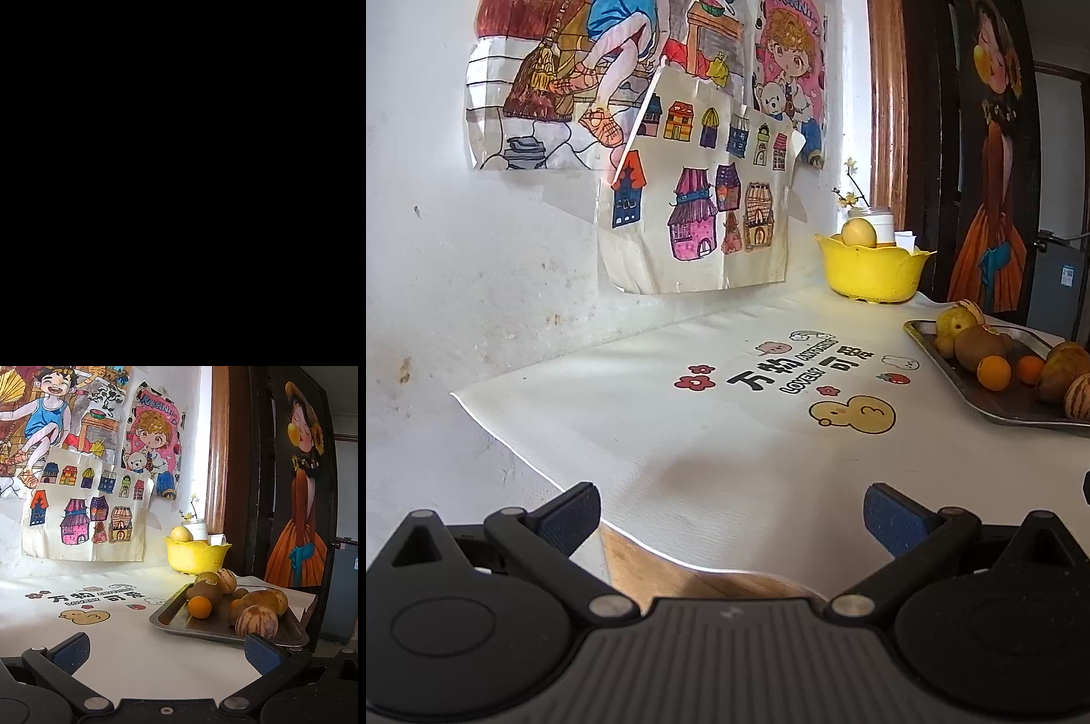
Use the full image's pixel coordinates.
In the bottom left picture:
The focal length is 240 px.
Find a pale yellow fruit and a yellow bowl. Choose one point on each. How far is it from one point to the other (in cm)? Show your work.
Pale yellow fruit: pixel (181, 533), depth ≈ 66.1 cm
Yellow bowl: pixel (197, 556), depth ≈ 67.2 cm
Gap across the image ≈ 7.8 cm
Depth gap = 67.2 − 66.1 = 1.1 cm
Total distance = √(gap across the image² + depth gap²) = √(7.8² + 1.1²) = 7.9 cm
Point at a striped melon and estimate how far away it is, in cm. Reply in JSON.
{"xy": [256, 622], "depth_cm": 25.6}
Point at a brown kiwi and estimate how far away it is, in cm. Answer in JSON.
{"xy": [204, 592], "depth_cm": 37.6}
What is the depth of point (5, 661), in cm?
7.4
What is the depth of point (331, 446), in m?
1.165
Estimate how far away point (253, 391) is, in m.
0.841
